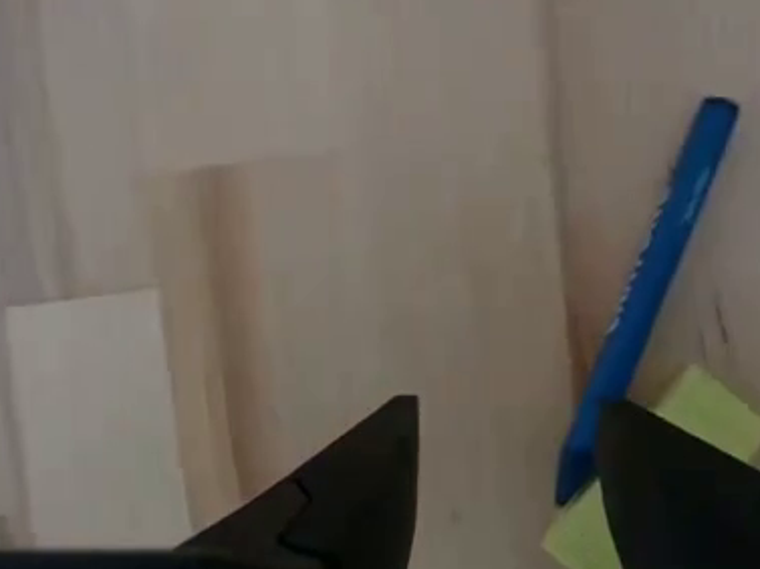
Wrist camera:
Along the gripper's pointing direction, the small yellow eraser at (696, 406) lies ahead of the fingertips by 25 mm.
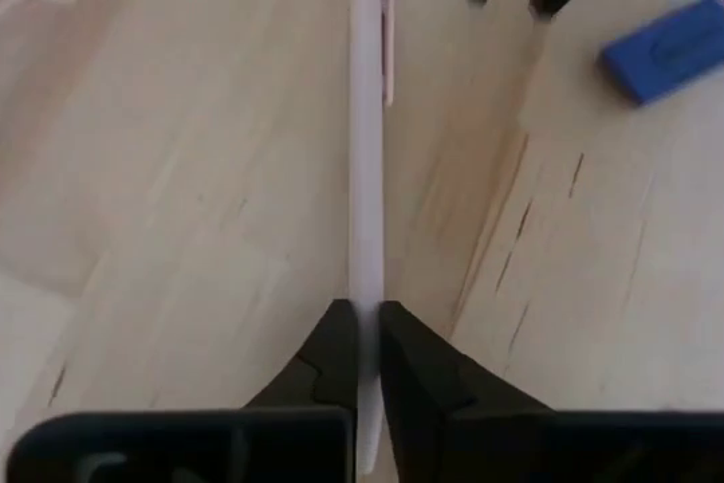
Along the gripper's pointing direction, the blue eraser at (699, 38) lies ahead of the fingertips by 29 mm.
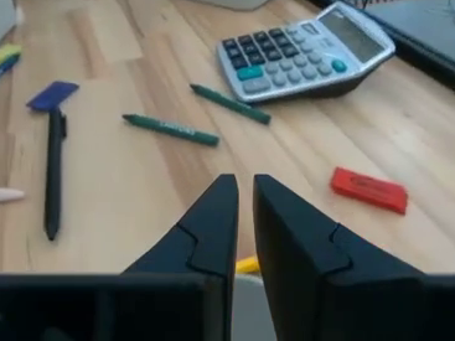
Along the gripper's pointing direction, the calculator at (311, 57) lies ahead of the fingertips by 280 mm.
